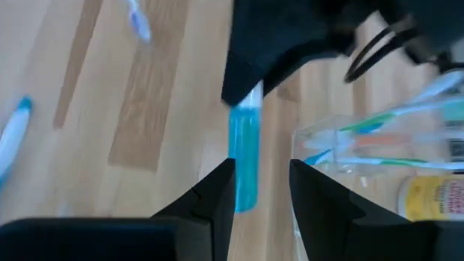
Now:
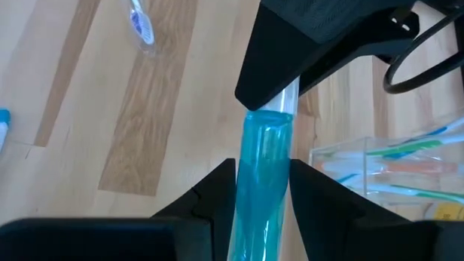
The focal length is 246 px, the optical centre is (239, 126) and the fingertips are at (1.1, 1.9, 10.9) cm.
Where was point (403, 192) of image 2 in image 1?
[370, 162]
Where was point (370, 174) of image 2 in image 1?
[342, 149]
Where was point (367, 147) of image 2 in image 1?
[338, 125]
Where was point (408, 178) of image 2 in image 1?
[375, 149]
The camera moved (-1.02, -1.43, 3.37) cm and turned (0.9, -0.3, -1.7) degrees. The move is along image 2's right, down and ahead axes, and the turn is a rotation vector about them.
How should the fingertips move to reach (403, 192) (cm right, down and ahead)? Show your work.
Same point in image 1: (370, 162)
Lens distortion: small
With the camera's turn undone = (370, 162) rotated by (-0.9, 0.3, 1.7) degrees = (371, 170)
Shift in x = 371 − 403 = -32 px
Pixels from centre = 371 − 239 = 132 px
Depth = (focal length × move right − pixels from centre × move ahead) ÷ shift = (246 × (-1.02) − 132 × 3.37) ÷ (-32) = (-250.92 − 444.84) ÷ (-32) = -695.76 ÷ (-32) = 21.7 cm
Right of the camera ≈ 14.6 cm
Down from the camera ≈ 5.9 cm
From the fingertips = (right, down, depth) − fingertips = (14.6, 5.9, 21.7) − (1.1, 1.9, 10.9) = (13.5, 4.0, 10.8) cm
Would closing now pinch that exact spot? no
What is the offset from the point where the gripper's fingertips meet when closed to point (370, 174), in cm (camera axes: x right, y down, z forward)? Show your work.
Same point in image 1: (342, 149)
Lens distortion: small
With the camera's turn undone = (342, 149) rotated by (-0.9, 0.3, 1.7) degrees = (343, 156)
Shift in x = 343 − 370 = -27 px
Pixels from centre = 343 − 239 = 104 px
Depth = (focal length × move right − pixels from centre × move ahead) ÷ shift = (246 × (-1.02) − 104 × 3.37) ÷ (-27) = (-250.92 − 350.48) ÷ (-27) = -601.4 ÷ (-27) = 22.3 cm
Right of the camera = (x − centre x) × depth ÷ focal length = (370 − 239) × 22.3 ÷ 246 = 11.9 cm
Down from the camera = (y − centre y) × depth ÷ focal length = (174 − 126) × 22.3 ÷ 246 = 4.4 cm
From the fingertips = (right, down, depth) − fingertips = (11.9, 4.4, 22.3) − (1.1, 1.9, 10.9) = (10.8, 2.5, 11.4) cm
Would closing now pinch that exact spot? no
